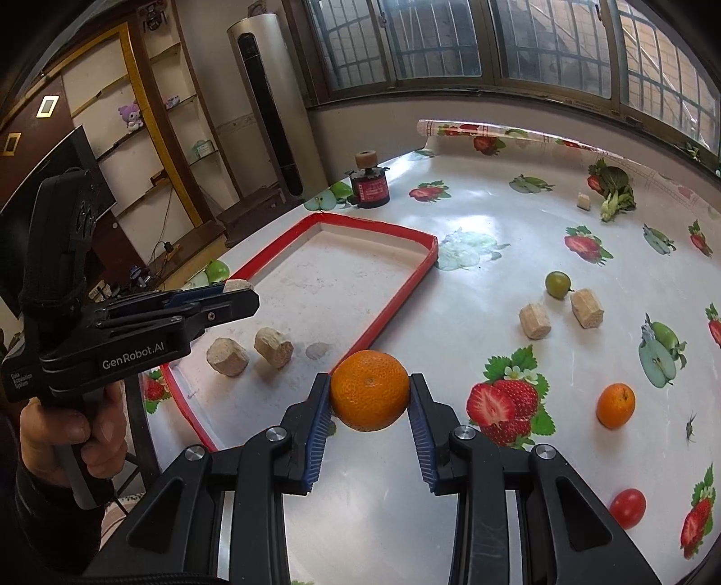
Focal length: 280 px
is the green fruit at column 558, row 285 behind the orange at column 370, row 390 depth-wise
Return a boolean. true
Compared to the point at column 210, row 509, how much farther from the lens is the point at column 396, row 270? Round it. Reply in plain English. The range offset of the point at column 396, row 270 beyond the point at column 210, row 509 is 26 centimeters.
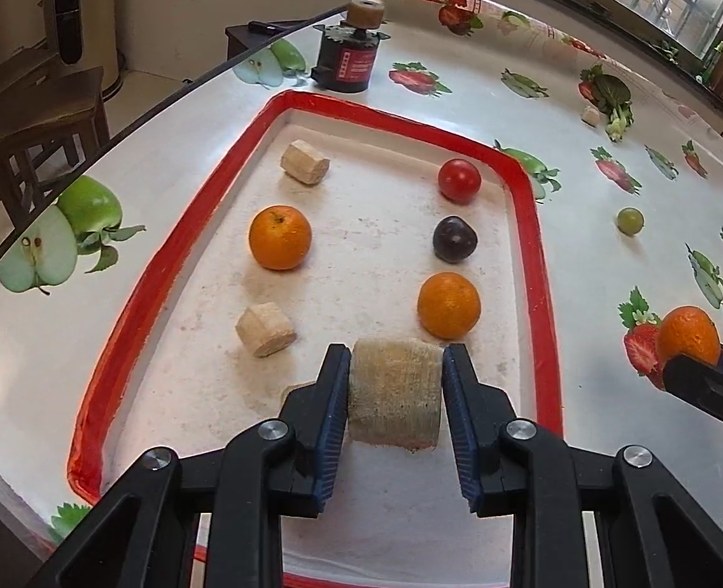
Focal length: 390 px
is the point at column 244, row 192 behind the point at column 277, row 238 depth-wise
Return a boolean. true
Compared to the point at column 349, row 227, how much farther from the lens is the point at column 321, row 79? Round it. Reply in plain English. The range offset of the point at column 321, row 79 beyond the point at column 349, row 227 is 9 centimeters.
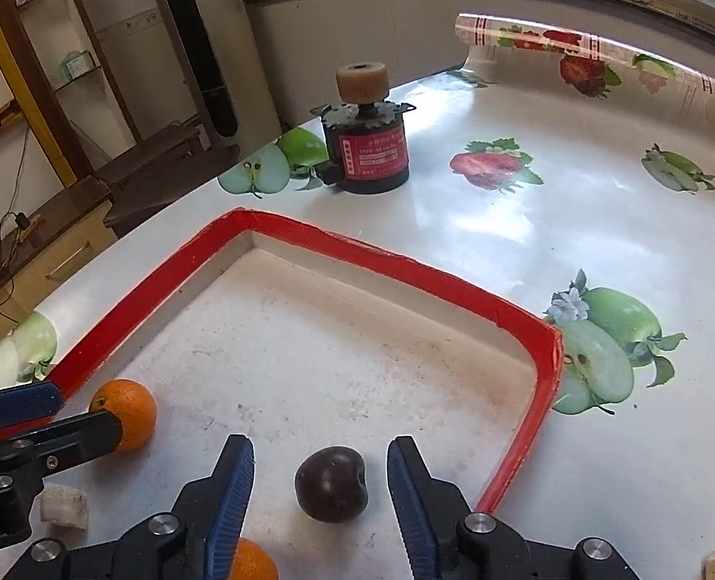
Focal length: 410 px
is the tray at column 163, row 493 behind the cork wheel at column 363, row 83 depth-wise
Return a boolean. false
Compared to the table at column 628, row 504, how much farther from the lens is the point at column 54, row 185? Round it. Reply in plain English. The range offset of the point at column 54, row 185 beyond the table at column 628, row 504 is 140 centimeters.
